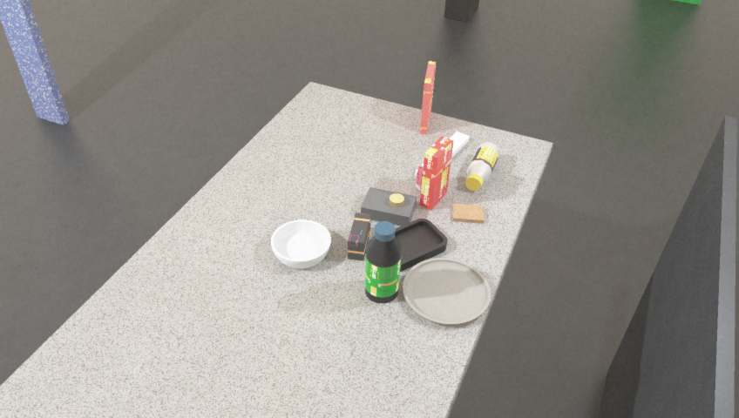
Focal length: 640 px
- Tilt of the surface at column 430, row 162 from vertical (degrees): 0
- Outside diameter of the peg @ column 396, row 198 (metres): 0.026
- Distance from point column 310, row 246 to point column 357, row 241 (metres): 0.090
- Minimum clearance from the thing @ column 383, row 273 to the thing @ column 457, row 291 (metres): 0.006
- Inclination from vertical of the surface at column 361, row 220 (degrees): 90
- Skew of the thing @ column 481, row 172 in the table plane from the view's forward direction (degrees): 22
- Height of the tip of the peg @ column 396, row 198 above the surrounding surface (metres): 0.011
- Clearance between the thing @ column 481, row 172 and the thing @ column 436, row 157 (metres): 0.033
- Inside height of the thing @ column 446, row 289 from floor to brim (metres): 0.009
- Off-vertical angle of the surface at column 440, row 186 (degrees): 0
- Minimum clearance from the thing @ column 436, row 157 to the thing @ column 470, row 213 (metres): 0.027
